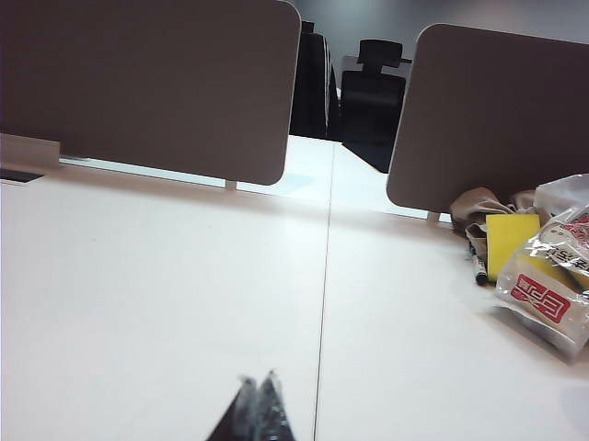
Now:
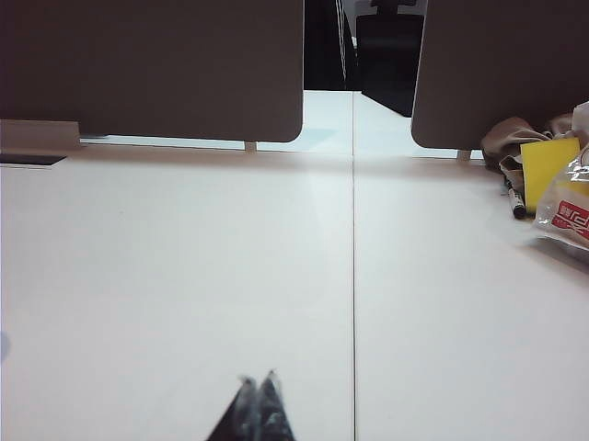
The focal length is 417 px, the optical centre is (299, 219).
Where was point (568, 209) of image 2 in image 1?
[526, 282]
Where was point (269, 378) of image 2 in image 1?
moved
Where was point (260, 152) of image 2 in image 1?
[240, 192]
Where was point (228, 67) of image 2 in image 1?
[219, 108]
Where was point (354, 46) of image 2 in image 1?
[338, 97]
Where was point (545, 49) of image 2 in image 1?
[513, 129]
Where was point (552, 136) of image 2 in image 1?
[515, 210]
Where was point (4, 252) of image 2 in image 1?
out of view
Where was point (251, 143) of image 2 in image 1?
[232, 182]
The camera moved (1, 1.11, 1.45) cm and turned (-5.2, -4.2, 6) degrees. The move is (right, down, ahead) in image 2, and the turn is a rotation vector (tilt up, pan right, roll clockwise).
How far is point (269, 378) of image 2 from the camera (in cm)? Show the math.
Match in image 1: it moved, so can't triangulate
Depth by eye ≈ 30.7 cm
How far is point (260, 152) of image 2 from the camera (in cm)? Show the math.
Match in image 1: (240, 192)
Lens distortion: small
With the camera's turn undone = (240, 192) rotated by (5.2, 4.2, -6) degrees = (266, 159)
Parallax in y = 159 - 152 = 7 px, too small to triangulate
Depth by eye ≈ 80.4 cm
